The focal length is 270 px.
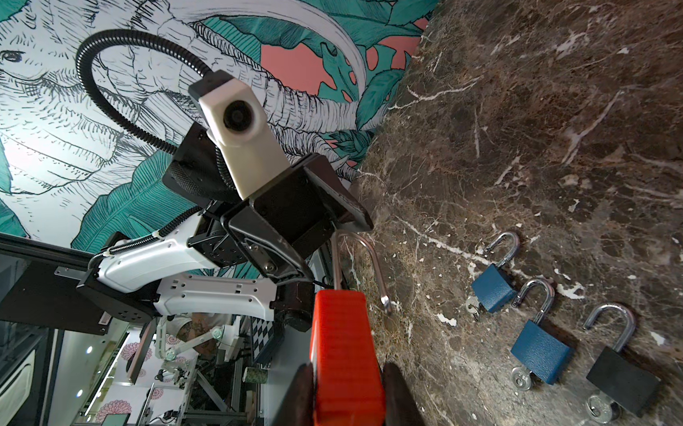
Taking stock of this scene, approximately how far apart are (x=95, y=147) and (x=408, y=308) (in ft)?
2.402

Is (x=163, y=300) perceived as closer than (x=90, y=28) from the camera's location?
Yes

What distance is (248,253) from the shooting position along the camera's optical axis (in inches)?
8.65

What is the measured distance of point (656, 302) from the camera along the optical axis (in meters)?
0.185

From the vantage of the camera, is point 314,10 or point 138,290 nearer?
point 138,290

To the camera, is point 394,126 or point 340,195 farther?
point 394,126

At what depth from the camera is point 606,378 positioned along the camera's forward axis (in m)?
0.184

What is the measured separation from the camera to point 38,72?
538 millimetres

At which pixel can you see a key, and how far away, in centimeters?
(519, 378), 23.8 centimeters

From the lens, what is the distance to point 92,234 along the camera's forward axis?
2.230 feet

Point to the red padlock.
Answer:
[346,362]

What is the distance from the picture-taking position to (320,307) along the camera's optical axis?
0.337 ft

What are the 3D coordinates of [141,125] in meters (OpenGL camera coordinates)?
(-0.447, 0.181, -0.613)

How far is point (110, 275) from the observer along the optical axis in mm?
372

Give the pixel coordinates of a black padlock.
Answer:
(623, 384)

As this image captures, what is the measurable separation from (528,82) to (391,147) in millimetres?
288

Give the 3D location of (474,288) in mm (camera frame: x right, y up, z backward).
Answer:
(150, -80, -297)

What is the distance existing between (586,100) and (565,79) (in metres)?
0.040

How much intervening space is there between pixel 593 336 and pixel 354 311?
22.9cm

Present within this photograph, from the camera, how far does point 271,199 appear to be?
216 millimetres
